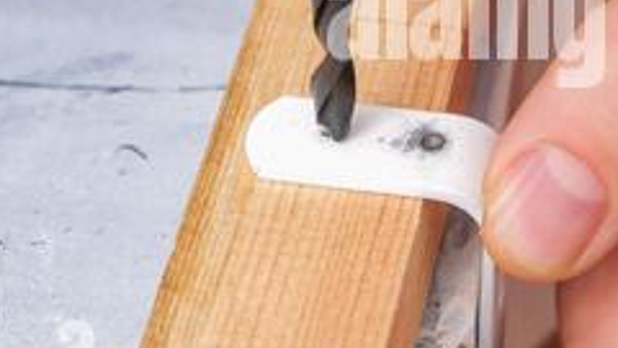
[INFO] the white plastic bracket at (390, 174) ↔ pixel (55, 310) distance (m): 0.066
[INFO] pixel (374, 179) depth from viewpoint (m): 0.428
[INFO] the white plastic bracket camera range (m): 0.428
[INFO] range to pixel (55, 310) (m): 0.434
[INFO] lens-to-pixel (101, 19) distance (m): 0.486
[INFO] pixel (539, 194) distance from viewpoint (m): 0.421
